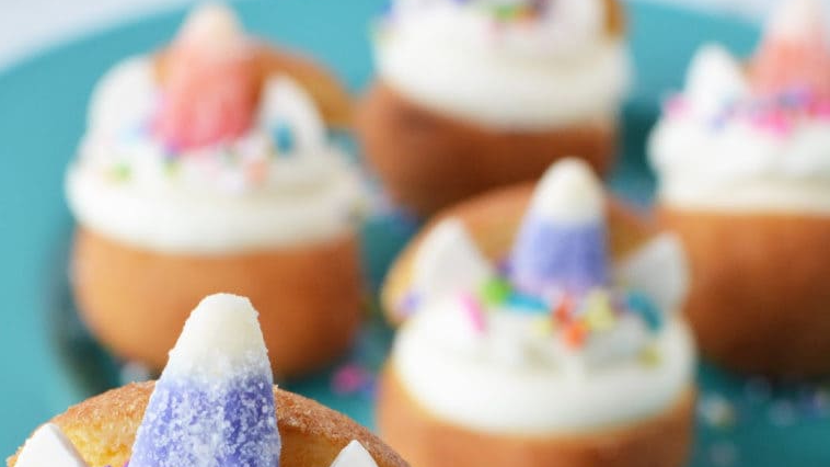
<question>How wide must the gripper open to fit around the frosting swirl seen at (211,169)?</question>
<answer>4.3 centimeters.</answer>
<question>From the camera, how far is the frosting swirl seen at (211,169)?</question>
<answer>39.6 centimeters.</answer>
